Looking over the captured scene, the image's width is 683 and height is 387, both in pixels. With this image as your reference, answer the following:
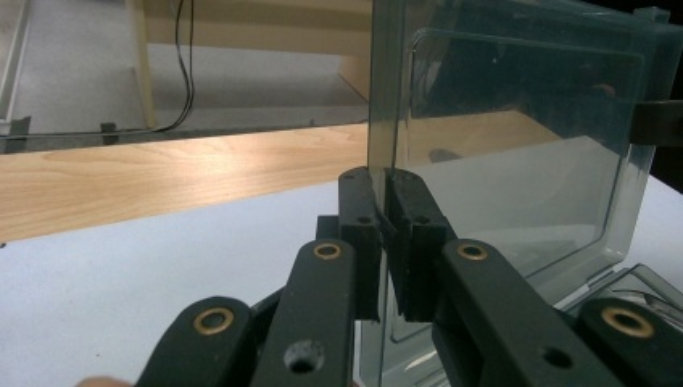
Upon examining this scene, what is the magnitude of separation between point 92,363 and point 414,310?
0.447 feet

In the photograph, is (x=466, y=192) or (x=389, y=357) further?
(x=466, y=192)

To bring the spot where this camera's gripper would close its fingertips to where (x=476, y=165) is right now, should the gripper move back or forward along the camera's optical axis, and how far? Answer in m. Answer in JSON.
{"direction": "forward", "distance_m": 0.049}

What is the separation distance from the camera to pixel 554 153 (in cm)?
18.7

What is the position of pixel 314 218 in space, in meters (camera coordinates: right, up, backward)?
(-0.017, -0.016, -0.231)

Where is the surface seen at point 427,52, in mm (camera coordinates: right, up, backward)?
(29, 48, -119)

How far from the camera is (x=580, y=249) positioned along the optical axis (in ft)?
0.707

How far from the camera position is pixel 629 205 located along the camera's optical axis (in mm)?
227

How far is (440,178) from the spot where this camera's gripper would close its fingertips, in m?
0.047

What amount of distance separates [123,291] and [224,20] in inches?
50.93

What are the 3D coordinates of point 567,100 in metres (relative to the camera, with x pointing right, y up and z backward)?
(0.117, 0.048, -0.179)

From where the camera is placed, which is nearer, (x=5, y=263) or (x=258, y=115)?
(x=5, y=263)

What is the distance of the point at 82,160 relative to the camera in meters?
0.247

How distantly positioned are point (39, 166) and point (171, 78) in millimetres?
1726

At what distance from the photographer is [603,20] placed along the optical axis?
0.571ft

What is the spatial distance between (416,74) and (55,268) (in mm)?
183

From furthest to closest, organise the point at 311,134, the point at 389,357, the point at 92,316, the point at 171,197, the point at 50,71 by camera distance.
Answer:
the point at 50,71, the point at 311,134, the point at 171,197, the point at 92,316, the point at 389,357

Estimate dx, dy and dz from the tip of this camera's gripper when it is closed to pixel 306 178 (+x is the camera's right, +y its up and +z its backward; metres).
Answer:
(-0.039, 0.015, -0.185)

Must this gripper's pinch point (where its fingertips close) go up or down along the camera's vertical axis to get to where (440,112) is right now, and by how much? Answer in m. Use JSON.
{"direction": "up", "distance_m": 0.033}

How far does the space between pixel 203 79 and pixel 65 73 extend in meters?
0.582

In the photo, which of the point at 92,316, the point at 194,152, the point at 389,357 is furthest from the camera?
the point at 194,152

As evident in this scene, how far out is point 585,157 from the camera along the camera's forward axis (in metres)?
0.198

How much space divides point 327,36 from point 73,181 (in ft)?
4.570

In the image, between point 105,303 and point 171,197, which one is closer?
point 105,303

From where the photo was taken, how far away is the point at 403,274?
0.262ft

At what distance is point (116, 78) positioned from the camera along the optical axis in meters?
1.611

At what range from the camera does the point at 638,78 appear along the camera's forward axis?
195 millimetres
